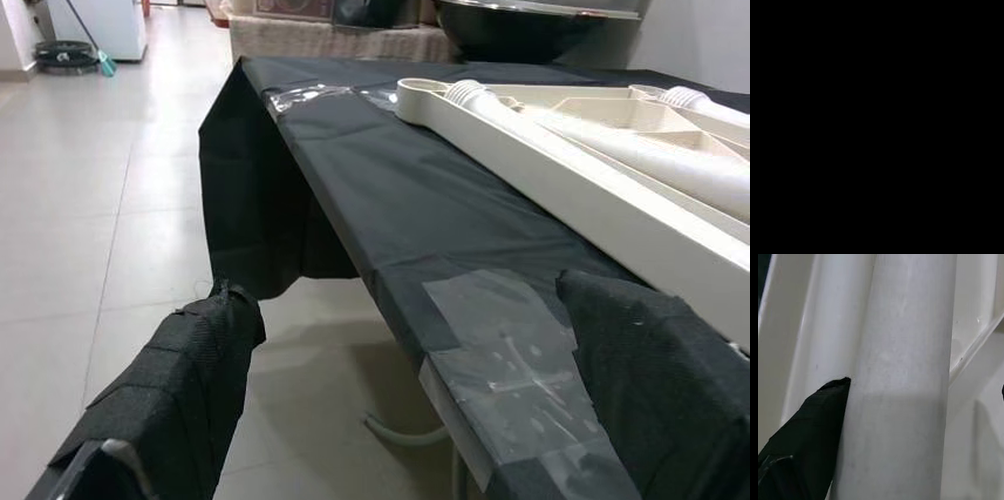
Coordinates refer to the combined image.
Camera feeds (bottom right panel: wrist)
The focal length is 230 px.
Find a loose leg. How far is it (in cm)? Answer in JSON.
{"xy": [902, 377], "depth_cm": 7.5}
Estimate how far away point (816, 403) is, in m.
0.079
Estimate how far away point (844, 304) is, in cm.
12.3
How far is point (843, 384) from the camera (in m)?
0.093
